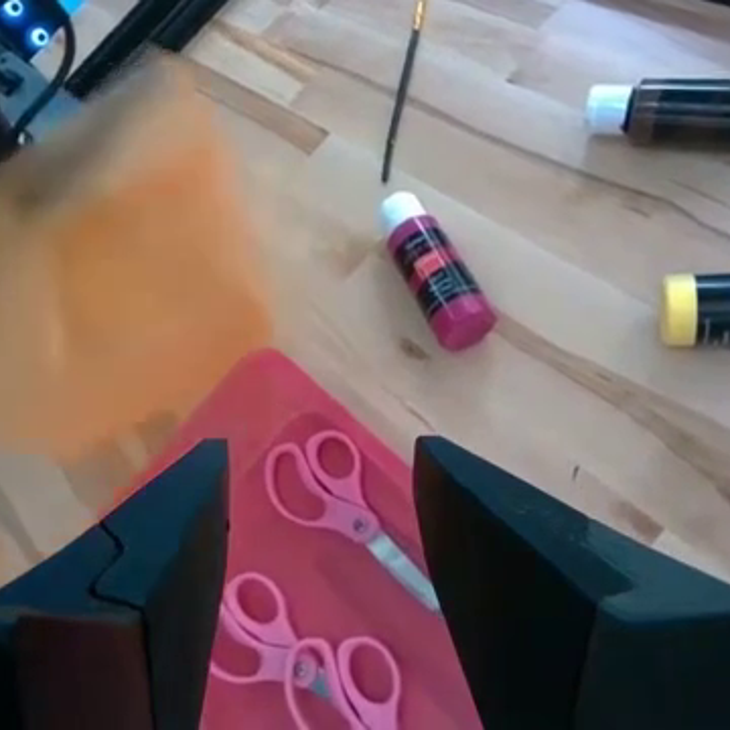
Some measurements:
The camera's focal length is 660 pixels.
As viewed by the camera, the pink bottle sits, relative to the gripper fingers, on the right.
To reach the pink tray at [268, 406], the pink bottle would have to move horizontally in the image, toward the left.
The vertical direction in the picture that takes the pink bottle to the pink tray at [268, 406] is down.
